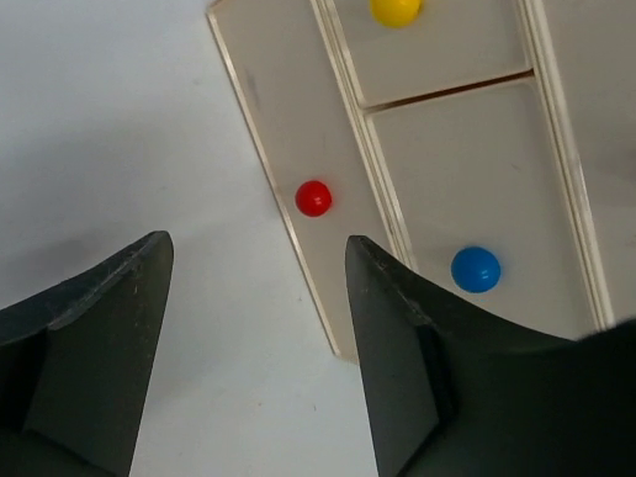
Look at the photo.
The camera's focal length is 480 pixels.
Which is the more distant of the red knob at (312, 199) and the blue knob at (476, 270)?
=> red knob
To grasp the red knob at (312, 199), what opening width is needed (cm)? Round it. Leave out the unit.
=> 2
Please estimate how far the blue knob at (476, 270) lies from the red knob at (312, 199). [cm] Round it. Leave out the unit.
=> 9
